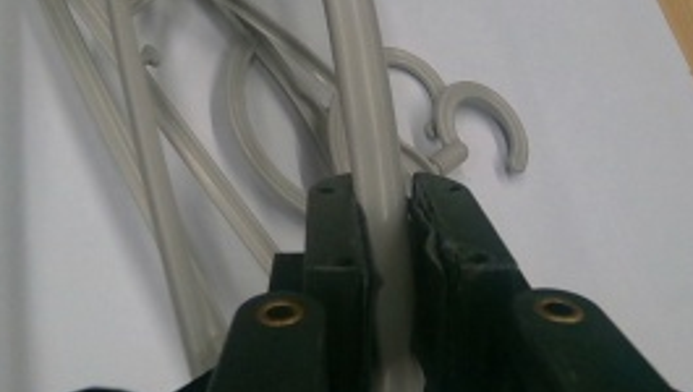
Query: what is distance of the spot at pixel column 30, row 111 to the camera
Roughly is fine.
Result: It's about 25 centimeters away.
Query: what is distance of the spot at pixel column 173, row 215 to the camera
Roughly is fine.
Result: It's about 24 centimeters away.
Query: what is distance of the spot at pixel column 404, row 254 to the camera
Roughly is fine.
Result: It's about 9 centimeters away.
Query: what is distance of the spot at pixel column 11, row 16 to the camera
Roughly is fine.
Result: It's about 26 centimeters away.
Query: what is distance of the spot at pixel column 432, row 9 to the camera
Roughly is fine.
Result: It's about 36 centimeters away.
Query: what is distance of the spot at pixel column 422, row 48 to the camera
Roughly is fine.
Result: It's about 35 centimeters away.
